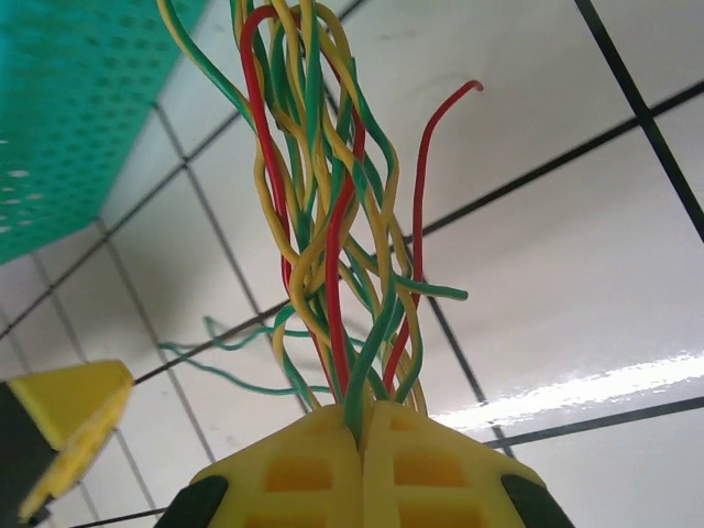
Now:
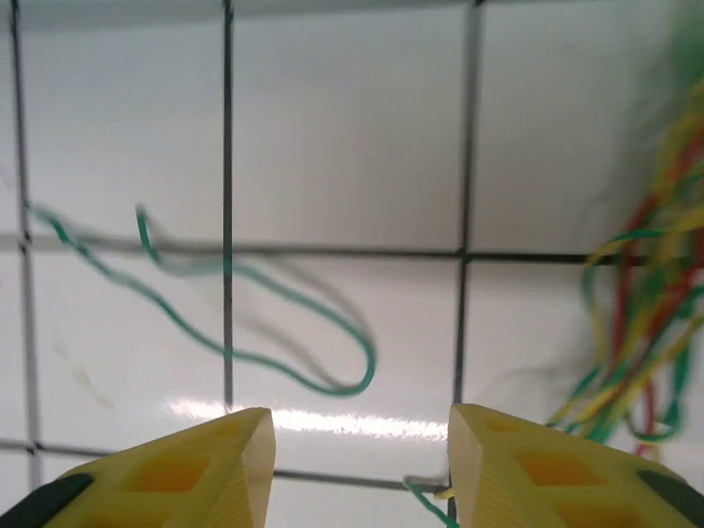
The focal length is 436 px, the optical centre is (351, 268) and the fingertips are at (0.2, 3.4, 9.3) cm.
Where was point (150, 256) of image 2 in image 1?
[218, 345]
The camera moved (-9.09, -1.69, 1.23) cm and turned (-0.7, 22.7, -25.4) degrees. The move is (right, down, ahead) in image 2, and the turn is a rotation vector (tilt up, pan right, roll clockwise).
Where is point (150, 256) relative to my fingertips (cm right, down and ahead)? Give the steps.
Same point in image 1: (218, 345)
Lens distortion: small
With the camera's turn undone = (218, 345) rotated by (0.7, -22.7, 25.4) degrees = (-31, 233)
Shift in x = -31 - 150 = -181 px
Pixels from centre = -31 - 351 = -382 px
Depth = (focal length * move right - pixels from centre * move ahead) / shift = (436 * (-9.09) - (-382) * 1.23) / (-181) = (-3963.24 - (-469.86)) / (-181) = -3493.38 / (-181) = 19.3 cm
Right of the camera = (x - centre x) * depth / focal length = (150 - 351) * 19.3 / 436 = -8.9 cm
Down from the camera = (y - centre y) * depth / focal length = (256 - 268) * 19.3 / 436 = -0.5 cm
Offset = (right, down, depth) - fingertips = (-8.9, -0.5, 19.3) - (0.2, 3.4, 9.3) = (-9.1, -3.9, 10.0) cm
Would closing now pinch that exact spot? no
